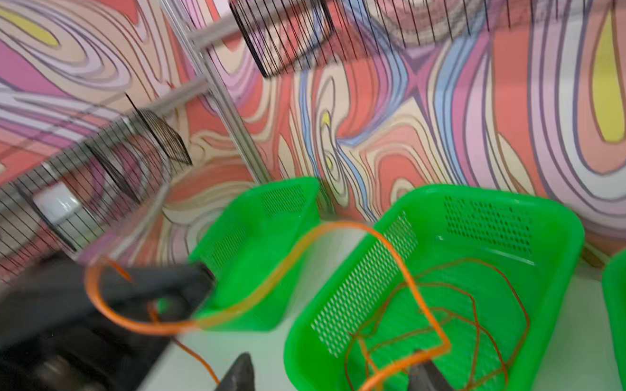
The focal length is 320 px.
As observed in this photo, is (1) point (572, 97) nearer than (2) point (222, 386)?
No

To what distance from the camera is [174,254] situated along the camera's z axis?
2.644 feet

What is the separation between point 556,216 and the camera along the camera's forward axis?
409mm

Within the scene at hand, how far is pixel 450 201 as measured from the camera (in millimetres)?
540

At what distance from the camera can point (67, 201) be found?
530mm

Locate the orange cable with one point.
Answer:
(382,239)

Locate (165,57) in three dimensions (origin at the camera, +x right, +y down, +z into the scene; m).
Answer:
(-0.337, -0.298, 0.746)

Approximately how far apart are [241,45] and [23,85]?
0.395 m

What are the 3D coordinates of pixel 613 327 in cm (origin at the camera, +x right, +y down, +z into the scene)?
(29.0, 11.8, 29.4)

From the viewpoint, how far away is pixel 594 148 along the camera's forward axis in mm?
377

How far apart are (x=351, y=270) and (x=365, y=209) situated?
10.38 inches

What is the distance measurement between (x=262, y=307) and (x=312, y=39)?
1.460 feet

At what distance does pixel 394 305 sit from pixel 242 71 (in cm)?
57.3

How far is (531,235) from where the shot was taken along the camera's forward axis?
456 mm

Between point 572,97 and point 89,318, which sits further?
point 572,97

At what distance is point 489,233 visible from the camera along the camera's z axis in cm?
50.9

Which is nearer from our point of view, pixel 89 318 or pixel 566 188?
pixel 89 318

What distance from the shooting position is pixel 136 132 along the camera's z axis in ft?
2.290
